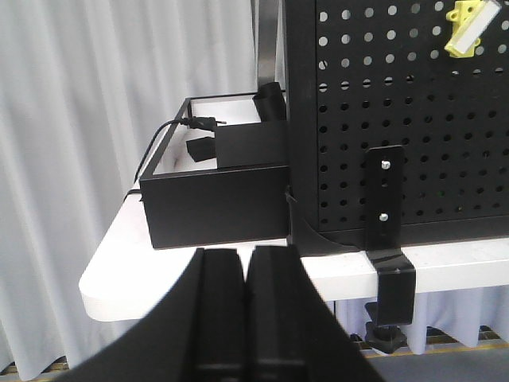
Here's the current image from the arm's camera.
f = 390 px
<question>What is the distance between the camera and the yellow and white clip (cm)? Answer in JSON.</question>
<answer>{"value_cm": 26}</answer>
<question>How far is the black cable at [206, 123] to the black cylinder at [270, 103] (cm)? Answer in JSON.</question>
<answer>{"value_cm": 15}</answer>
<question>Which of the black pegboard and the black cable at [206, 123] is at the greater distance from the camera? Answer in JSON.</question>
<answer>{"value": "black cable"}</answer>
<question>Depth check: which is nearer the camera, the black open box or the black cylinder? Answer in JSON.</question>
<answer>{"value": "black open box"}</answer>
